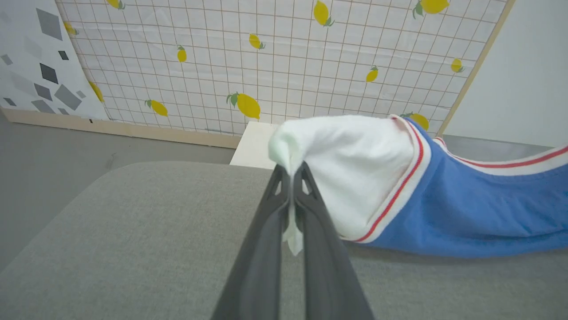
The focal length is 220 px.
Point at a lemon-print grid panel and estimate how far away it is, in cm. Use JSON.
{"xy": [266, 66], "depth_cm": 66.2}
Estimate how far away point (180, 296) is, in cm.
16.4
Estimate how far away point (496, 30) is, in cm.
54.7
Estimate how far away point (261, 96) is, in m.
0.724
